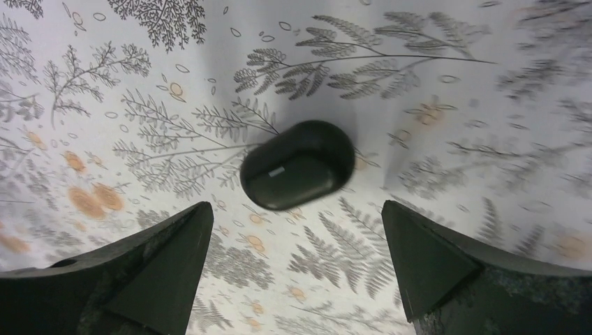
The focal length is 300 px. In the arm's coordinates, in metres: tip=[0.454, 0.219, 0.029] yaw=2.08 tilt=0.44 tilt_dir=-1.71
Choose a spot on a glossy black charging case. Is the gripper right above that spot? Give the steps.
Glossy black charging case: pixel (297, 169)
Where the gripper would land: (300, 202)
Error right in the picture ≈ -0.002 m
Error up in the picture ≈ 0.019 m
Picture right, in the arm's axes = (cos(yaw), sin(yaw)) = (cos(2.08), sin(2.08)) = (-0.487, 0.873)
Picture up, in the arm's axes = (-sin(yaw), cos(yaw)) = (-0.873, -0.487)
Move = error right * picture right + error up * picture up = -0.002 * (-0.487, 0.873) + 0.019 * (-0.873, -0.487) = (-0.016, -0.011) m
Goal = tip + move = (0.454, 0.219) + (-0.016, -0.011) = (0.438, 0.208) m
Distance to move = sqrt((-0.016)^2 + (-0.011)^2) = 0.019 m
Lined up (within 0.02 m)? 0.019 < 0.02, so yes
